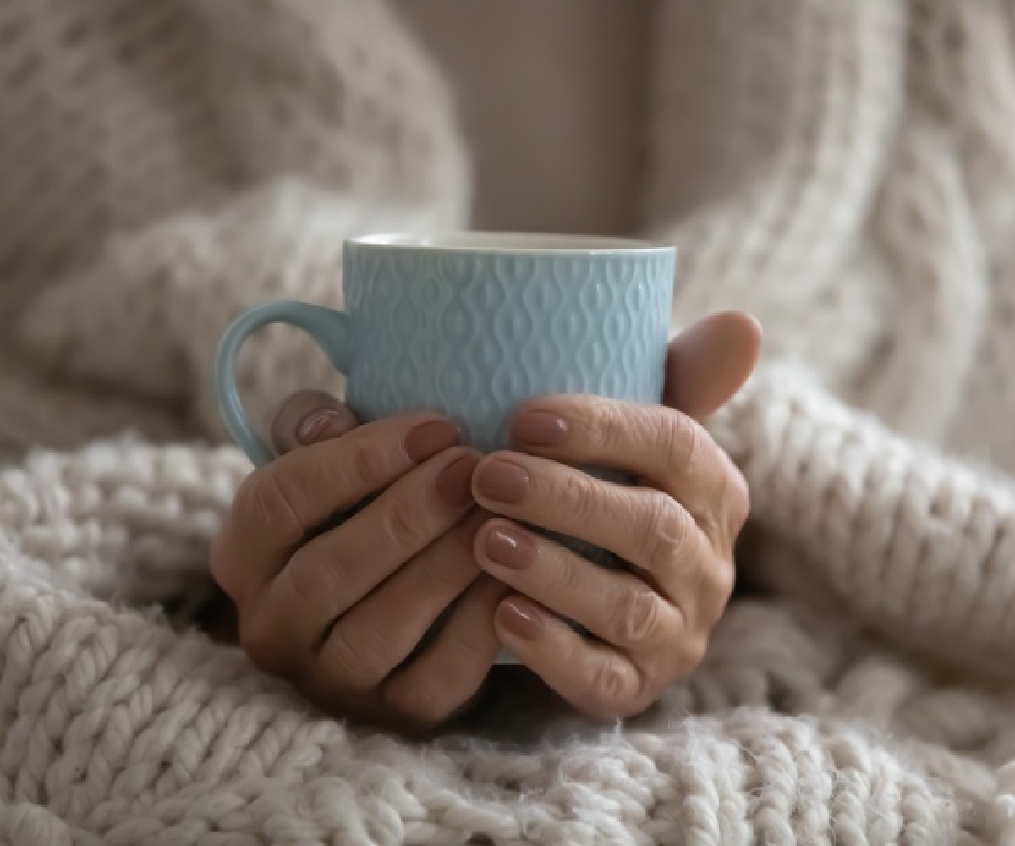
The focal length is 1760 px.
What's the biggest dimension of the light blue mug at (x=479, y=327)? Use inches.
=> 4.8 inches
